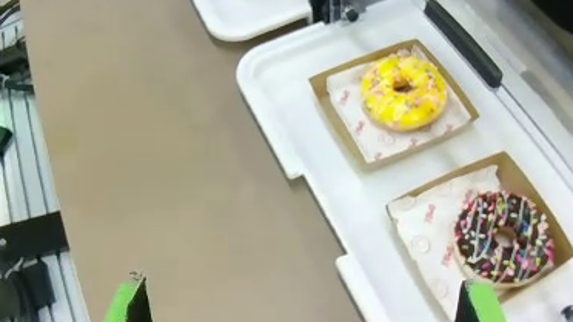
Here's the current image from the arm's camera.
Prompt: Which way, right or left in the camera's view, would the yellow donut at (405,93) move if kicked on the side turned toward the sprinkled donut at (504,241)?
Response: Left.

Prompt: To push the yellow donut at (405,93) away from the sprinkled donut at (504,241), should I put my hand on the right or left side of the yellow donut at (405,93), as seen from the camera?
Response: Right.

